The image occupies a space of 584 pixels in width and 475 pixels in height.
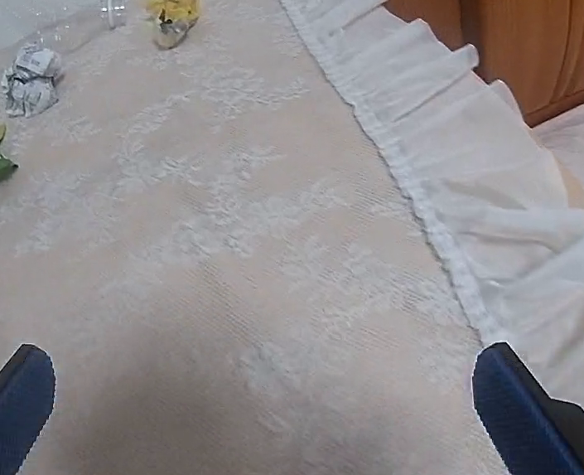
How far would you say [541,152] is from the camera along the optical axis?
282mm

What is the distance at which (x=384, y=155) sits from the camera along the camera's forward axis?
0.312 metres

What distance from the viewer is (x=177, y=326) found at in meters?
0.278

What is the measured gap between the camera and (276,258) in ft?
0.954

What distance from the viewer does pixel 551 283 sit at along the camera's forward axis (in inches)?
9.00

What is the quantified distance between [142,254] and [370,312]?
14.6 centimetres

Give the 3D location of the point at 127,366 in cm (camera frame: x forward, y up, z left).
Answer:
(26.8, -7.3, 9.1)

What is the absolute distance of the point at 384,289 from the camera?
0.265 meters

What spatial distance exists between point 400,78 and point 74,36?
0.354 meters

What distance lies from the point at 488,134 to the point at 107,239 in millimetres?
255

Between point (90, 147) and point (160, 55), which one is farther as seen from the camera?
point (160, 55)

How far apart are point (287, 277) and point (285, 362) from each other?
5.0cm

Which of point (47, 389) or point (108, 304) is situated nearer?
point (47, 389)

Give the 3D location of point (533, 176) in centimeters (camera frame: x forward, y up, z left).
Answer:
(27.3, 3.4, -14.2)

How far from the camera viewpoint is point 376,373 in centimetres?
24.1

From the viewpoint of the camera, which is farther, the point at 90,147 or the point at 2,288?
the point at 90,147

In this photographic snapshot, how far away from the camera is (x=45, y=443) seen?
0.249m

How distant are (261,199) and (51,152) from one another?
0.200 m

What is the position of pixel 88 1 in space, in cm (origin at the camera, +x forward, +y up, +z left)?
(51.5, 27.4, 23.6)

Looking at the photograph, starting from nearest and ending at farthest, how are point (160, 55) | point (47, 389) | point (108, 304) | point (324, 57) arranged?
1. point (47, 389)
2. point (108, 304)
3. point (324, 57)
4. point (160, 55)

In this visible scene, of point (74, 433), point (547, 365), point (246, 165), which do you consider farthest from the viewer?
point (246, 165)

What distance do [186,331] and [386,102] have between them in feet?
0.648

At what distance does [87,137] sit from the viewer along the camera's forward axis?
1.279 ft
